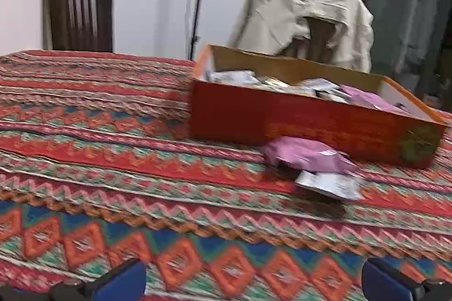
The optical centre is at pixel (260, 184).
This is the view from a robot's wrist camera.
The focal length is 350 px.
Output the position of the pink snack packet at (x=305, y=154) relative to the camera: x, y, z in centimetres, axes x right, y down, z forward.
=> [4.9, -2.1, 33.5]
